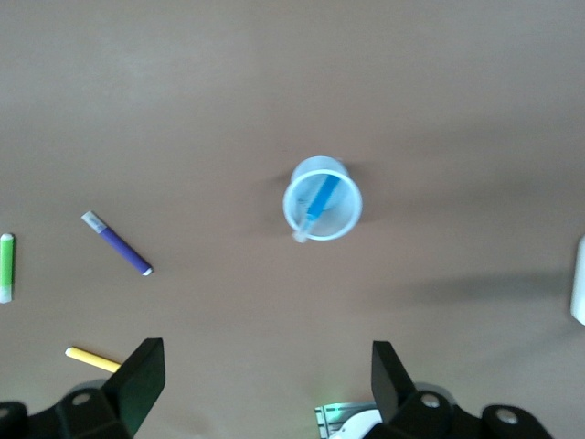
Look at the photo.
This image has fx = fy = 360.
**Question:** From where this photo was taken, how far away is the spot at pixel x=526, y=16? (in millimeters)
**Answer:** 424mm

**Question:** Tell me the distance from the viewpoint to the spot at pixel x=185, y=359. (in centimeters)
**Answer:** 64.7cm

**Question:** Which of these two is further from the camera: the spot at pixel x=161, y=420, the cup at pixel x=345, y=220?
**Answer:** The spot at pixel x=161, y=420

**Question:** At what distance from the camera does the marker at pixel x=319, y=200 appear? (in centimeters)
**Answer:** 45.3cm

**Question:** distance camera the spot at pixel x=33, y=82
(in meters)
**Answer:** 0.477m

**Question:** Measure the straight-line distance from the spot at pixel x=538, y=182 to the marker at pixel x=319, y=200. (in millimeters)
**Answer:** 320mm

